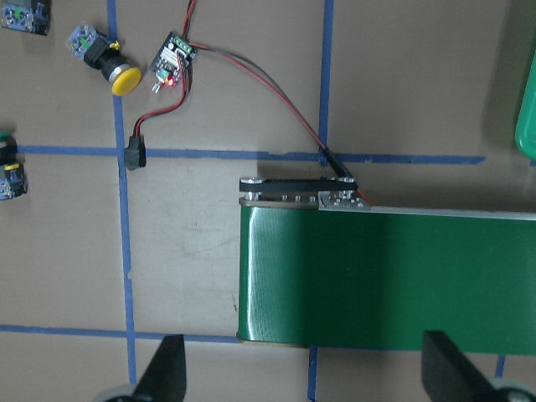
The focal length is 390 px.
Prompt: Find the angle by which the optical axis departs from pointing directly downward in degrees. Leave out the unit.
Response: 12

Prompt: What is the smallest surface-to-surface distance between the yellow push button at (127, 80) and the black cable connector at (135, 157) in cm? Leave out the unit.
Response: 4

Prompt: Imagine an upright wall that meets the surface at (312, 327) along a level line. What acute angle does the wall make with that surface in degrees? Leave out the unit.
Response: 89

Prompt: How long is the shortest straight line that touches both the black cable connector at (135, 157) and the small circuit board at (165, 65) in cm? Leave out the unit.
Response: 5

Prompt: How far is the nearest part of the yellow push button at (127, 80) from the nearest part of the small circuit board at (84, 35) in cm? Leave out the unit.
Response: 4

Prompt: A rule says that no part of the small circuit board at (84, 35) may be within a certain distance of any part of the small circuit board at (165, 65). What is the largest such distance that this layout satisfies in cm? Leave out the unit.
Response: 5

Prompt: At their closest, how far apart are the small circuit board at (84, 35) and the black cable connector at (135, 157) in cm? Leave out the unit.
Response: 9

